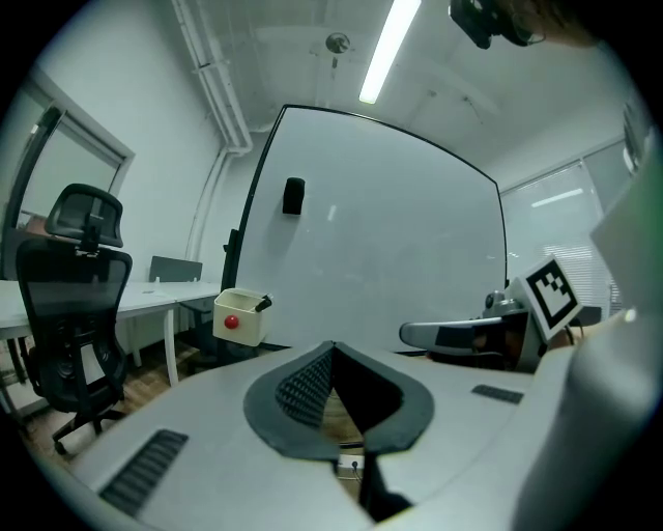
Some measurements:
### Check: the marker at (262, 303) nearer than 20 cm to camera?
no

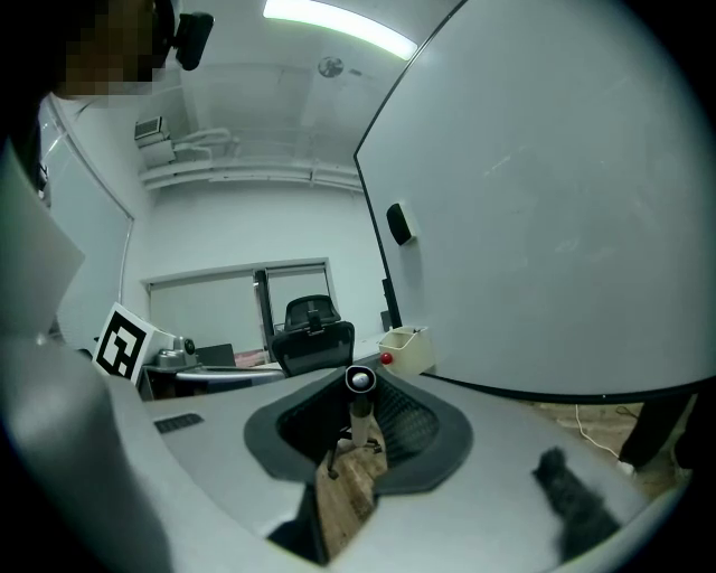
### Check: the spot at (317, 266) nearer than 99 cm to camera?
no

